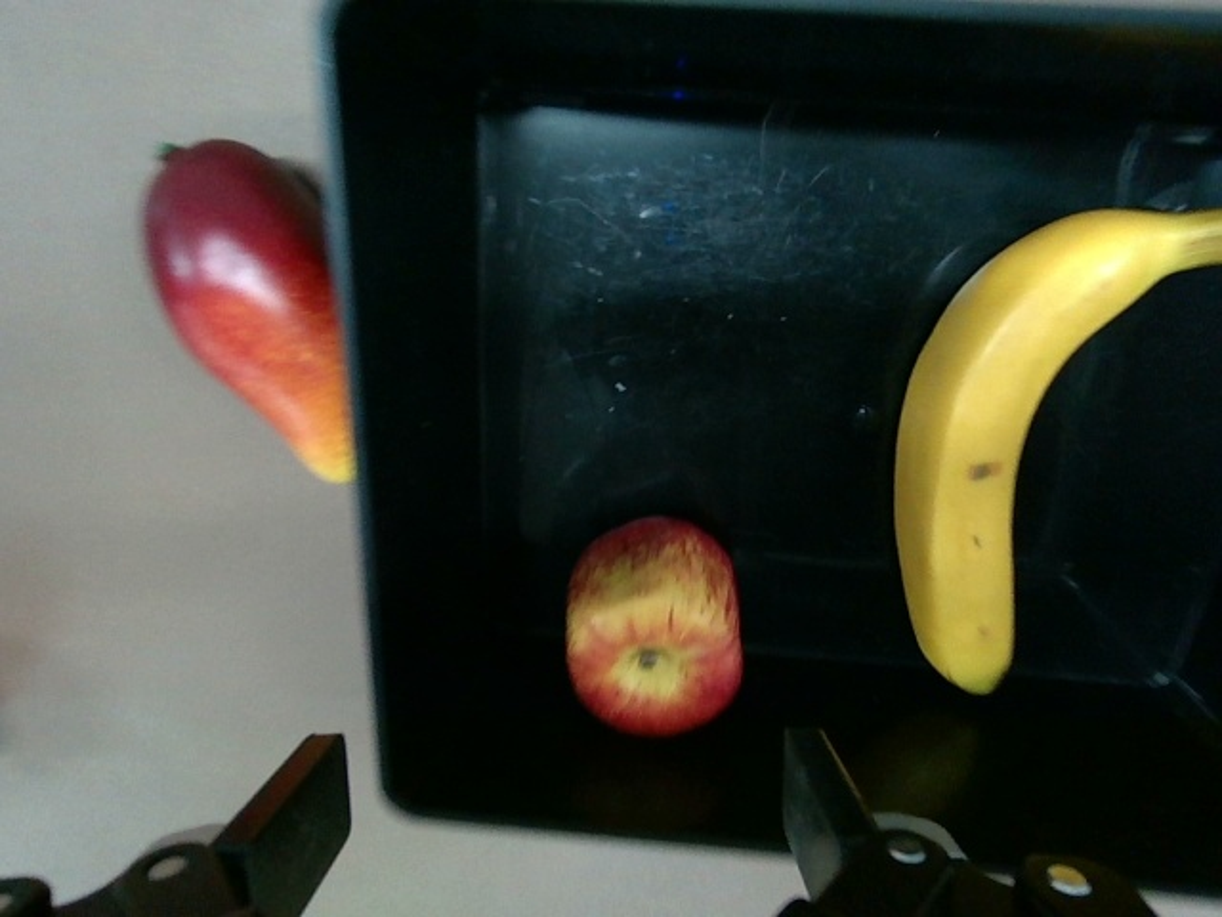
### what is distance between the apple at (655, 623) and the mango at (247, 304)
0.167 m

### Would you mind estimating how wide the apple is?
0.061 m

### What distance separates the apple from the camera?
0.251 m

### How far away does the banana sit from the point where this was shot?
0.247 m

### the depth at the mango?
0.230 m

